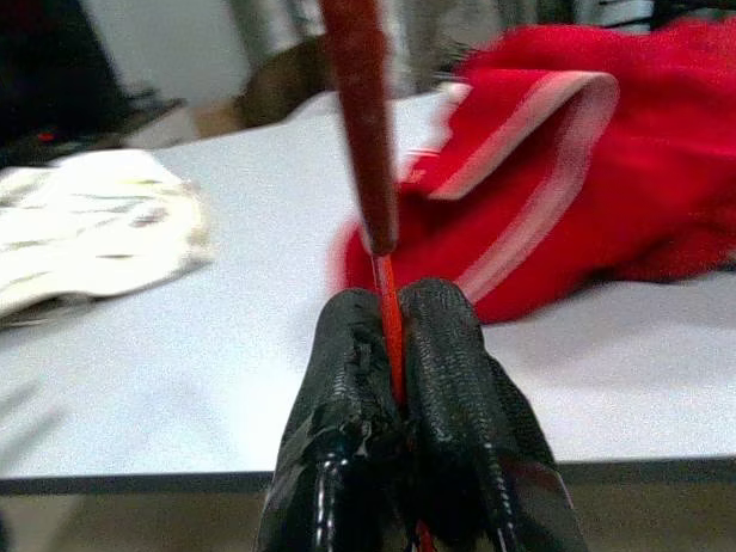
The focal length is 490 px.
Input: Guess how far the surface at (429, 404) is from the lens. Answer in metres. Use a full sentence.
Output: Judging by eye, the surface at (429, 404) is 0.062 meters from the camera.
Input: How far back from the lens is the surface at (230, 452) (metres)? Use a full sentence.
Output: The depth of the surface at (230, 452) is 0.217 meters.
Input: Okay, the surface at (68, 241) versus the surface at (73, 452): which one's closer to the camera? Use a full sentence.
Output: In the comparison between the surface at (68, 241) and the surface at (73, 452), the closer to the camera is the surface at (73, 452).
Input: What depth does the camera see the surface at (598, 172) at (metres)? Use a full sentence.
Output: From where the picture was taken, the surface at (598, 172) is about 0.225 meters away.
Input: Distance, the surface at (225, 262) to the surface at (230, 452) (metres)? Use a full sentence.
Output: Going straight from the surface at (225, 262) to the surface at (230, 452) covers 0.172 meters.
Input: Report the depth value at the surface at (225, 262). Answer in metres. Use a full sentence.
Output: Seen from the camera, the surface at (225, 262) lies at a depth of 0.357 meters.
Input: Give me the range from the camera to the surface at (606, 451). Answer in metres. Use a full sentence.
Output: The surface at (606, 451) appears at a camera distance of 0.200 meters.
